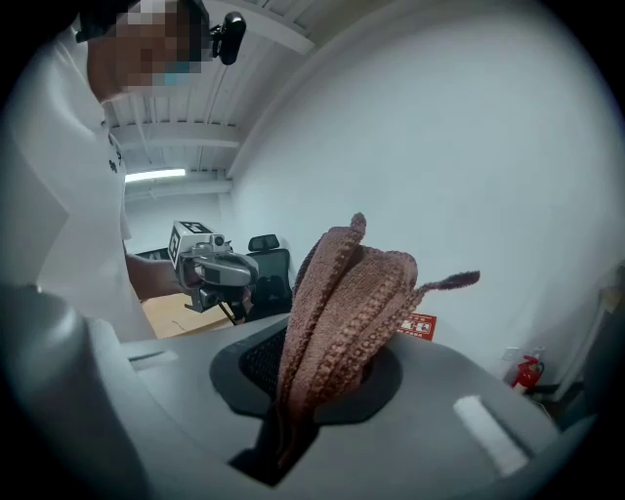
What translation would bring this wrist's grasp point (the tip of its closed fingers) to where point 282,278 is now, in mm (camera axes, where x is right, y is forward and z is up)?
(-305, 1390, -268)

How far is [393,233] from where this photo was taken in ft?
2.488

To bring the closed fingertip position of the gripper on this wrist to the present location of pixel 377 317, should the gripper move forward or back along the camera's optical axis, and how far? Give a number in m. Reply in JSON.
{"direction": "back", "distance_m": 0.046}

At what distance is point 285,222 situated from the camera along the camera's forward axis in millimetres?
1495

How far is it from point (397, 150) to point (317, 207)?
2.245 feet

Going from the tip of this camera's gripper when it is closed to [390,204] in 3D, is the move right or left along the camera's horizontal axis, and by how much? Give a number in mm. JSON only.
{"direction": "right", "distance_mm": 435}

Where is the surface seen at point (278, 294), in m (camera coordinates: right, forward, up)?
(-0.347, 1.453, -0.477)

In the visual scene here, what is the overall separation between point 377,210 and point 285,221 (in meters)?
0.954

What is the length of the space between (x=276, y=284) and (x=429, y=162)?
60.89 inches

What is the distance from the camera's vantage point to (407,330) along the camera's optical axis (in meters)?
0.608

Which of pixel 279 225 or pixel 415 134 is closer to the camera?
pixel 415 134

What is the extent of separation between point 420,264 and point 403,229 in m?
0.202

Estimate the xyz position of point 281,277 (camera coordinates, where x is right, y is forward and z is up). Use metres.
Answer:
(-0.323, 1.501, -0.312)

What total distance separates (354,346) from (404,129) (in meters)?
0.981

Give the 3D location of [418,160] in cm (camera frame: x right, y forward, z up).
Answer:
(53.2, 58.3, 44.0)

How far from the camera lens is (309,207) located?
1218 millimetres

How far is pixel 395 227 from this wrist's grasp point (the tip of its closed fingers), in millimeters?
805

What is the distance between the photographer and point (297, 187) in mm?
1286

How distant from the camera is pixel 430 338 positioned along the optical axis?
528 mm

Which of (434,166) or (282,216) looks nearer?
(434,166)

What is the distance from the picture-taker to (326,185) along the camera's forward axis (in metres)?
1.045

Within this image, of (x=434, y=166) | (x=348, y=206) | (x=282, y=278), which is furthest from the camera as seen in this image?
(x=282, y=278)

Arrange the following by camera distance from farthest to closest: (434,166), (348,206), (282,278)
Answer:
(282,278) → (348,206) → (434,166)

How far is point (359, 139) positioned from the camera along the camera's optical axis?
786mm

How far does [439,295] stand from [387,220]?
0.497 metres

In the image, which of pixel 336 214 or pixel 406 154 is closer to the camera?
pixel 406 154

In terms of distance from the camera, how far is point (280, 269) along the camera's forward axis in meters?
1.528
